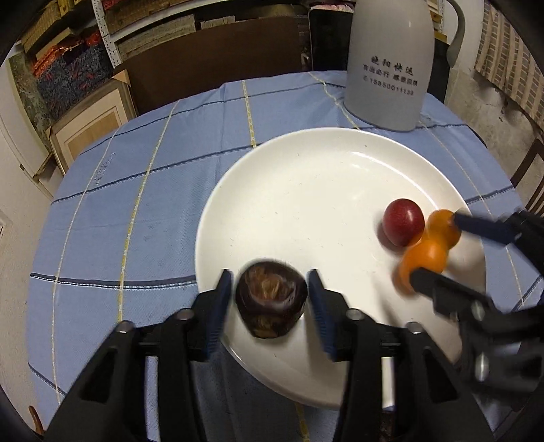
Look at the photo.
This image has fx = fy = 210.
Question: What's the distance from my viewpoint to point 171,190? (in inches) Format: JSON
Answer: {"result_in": 9.1}

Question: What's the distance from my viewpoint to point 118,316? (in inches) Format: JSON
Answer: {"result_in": 6.0}

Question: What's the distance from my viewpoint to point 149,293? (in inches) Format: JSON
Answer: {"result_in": 6.5}

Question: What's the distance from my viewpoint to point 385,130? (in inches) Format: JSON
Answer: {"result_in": 10.5}

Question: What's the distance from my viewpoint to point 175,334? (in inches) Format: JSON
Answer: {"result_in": 2.5}

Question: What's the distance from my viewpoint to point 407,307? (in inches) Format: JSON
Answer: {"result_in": 5.2}

